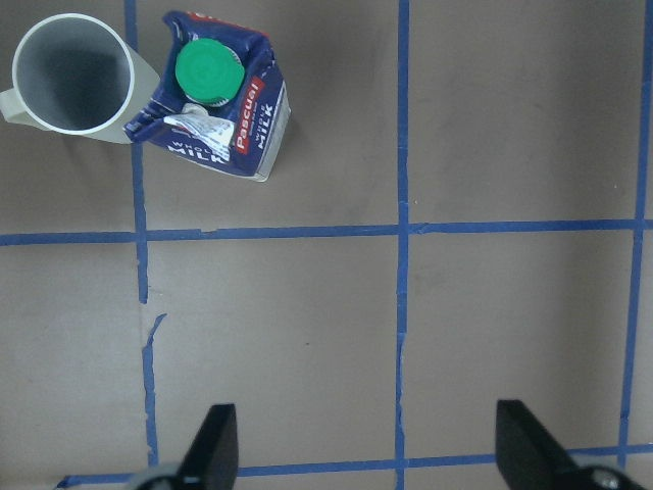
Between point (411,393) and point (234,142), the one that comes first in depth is point (234,142).
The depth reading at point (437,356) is 18.7 inches.
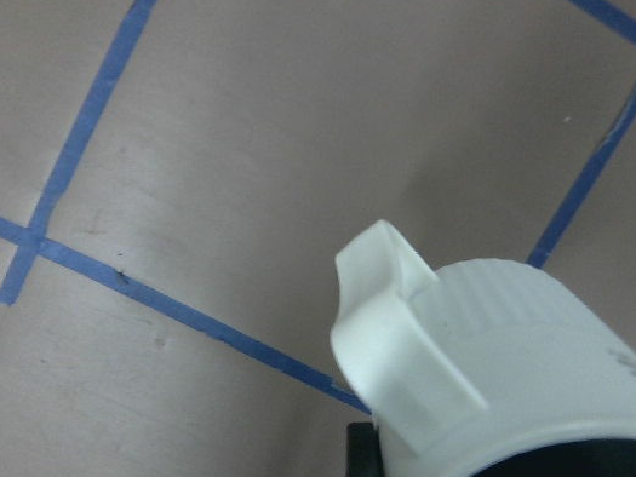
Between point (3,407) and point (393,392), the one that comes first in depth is point (393,392).
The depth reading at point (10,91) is 11.1 inches.
